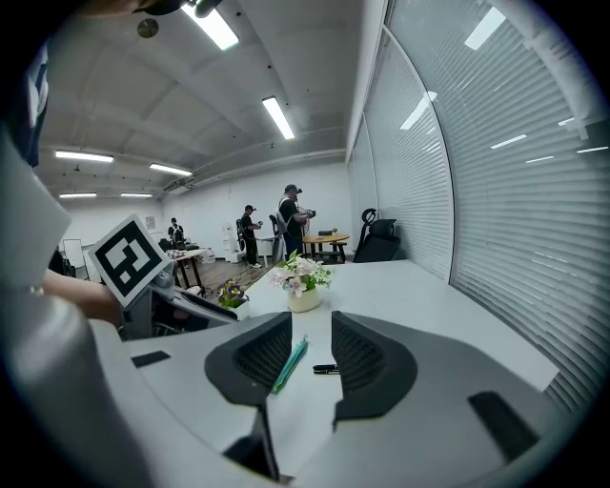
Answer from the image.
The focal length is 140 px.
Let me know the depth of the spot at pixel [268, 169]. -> ~389.2 cm
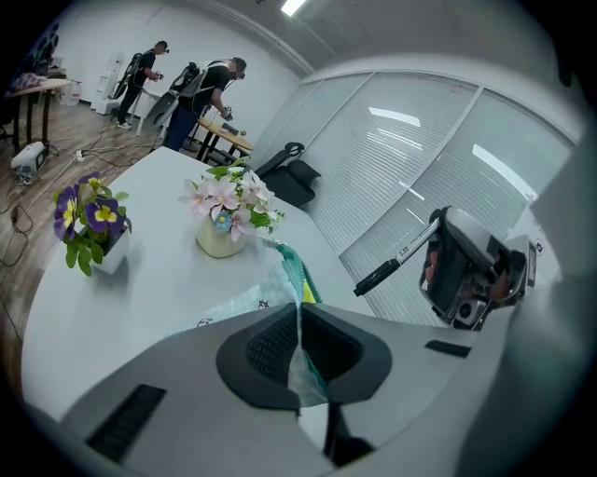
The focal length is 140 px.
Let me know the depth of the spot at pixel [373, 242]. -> ~70.7 cm
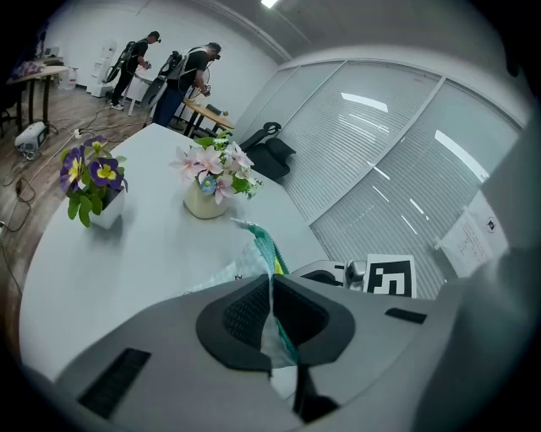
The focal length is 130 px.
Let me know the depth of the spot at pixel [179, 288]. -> ~17.5 cm
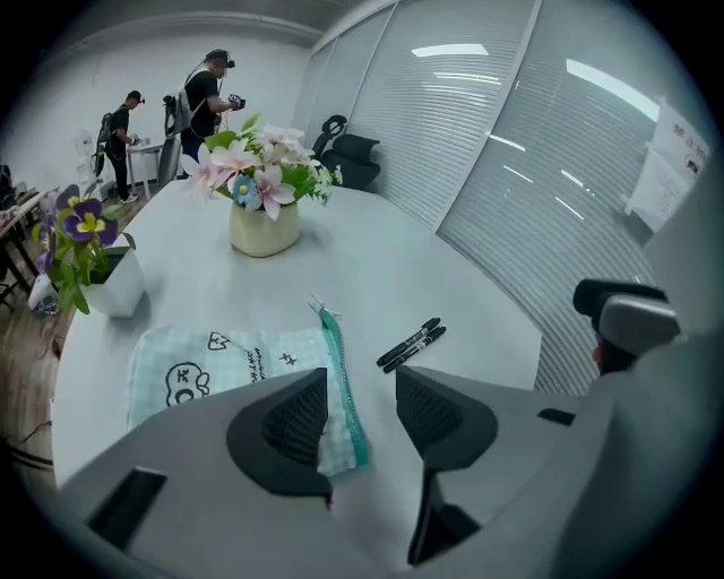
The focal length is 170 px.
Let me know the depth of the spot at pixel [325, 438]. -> ~12.0 cm
